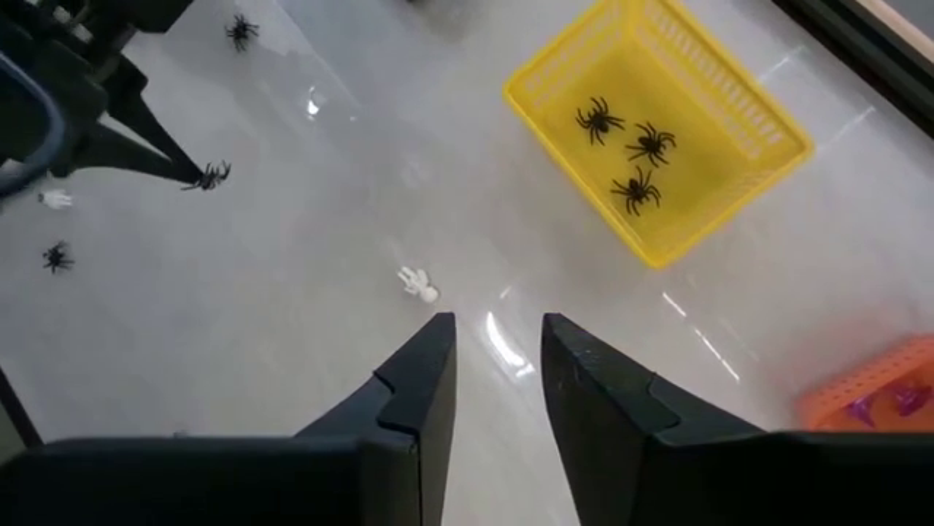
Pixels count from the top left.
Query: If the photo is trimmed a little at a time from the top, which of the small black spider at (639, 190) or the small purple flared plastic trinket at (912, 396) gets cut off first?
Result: The small black spider
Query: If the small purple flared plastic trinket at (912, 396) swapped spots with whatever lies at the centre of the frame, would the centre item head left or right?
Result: Right
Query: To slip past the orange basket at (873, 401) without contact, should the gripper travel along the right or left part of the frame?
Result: Left
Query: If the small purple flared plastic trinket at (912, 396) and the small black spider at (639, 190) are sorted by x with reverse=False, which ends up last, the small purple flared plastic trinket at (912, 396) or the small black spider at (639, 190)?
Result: The small purple flared plastic trinket
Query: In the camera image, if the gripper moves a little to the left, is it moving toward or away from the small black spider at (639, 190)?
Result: Away from
